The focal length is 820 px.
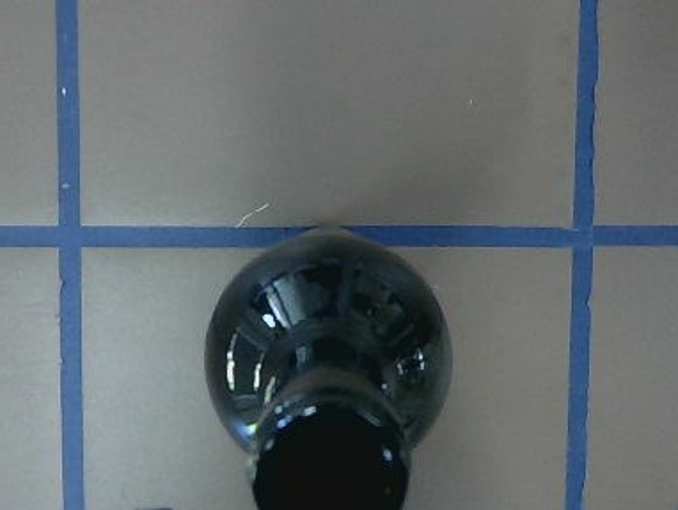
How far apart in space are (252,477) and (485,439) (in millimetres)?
258

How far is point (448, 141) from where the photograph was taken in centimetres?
41.3

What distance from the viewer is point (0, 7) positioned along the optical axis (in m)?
0.406

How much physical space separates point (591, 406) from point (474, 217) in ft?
0.383

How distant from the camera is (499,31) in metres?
0.407

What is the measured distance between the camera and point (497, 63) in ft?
1.340

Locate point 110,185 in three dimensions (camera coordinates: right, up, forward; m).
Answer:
(-0.115, 0.035, 0.417)

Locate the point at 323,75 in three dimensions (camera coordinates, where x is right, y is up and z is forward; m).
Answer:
(-0.008, 0.090, 0.410)

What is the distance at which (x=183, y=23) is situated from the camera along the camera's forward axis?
1.335 ft

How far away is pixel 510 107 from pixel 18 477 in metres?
0.317

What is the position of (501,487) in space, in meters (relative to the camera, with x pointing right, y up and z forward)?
(0.085, -0.122, 0.434)

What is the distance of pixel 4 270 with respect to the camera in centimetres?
42.2

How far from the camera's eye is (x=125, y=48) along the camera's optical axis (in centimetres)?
40.9

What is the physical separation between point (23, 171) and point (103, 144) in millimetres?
42

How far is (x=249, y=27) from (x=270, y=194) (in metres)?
0.084

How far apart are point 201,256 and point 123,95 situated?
90 millimetres

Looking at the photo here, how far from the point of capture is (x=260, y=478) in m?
0.197

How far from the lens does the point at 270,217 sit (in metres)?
0.418
